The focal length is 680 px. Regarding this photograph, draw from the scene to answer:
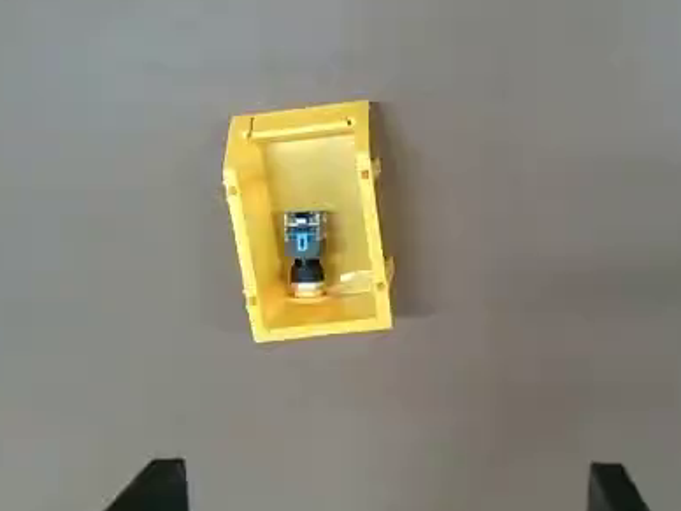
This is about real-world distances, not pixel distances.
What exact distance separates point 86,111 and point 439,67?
306 mm

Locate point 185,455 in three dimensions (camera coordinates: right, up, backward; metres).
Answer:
(-0.148, -0.193, -0.681)

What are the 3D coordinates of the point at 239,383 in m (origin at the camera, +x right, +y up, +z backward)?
(-0.093, -0.120, -0.655)

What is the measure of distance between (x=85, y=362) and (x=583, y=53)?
530 mm

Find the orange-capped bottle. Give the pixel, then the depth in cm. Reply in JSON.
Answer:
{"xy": [302, 253], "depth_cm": 57.2}

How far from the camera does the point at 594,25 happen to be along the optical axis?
53.9cm

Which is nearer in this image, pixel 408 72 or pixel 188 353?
pixel 408 72

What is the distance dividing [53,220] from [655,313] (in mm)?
548

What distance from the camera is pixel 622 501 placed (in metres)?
0.115

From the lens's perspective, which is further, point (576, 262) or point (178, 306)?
point (178, 306)

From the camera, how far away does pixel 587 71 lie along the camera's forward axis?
54.8 centimetres

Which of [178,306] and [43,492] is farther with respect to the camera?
[43,492]

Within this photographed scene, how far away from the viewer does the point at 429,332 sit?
0.619m

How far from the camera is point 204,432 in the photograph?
0.672 m

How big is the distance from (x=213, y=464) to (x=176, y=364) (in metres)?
0.107

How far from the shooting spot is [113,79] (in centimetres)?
60.6

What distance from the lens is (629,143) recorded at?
1.823 ft

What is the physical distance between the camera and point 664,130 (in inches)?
21.62
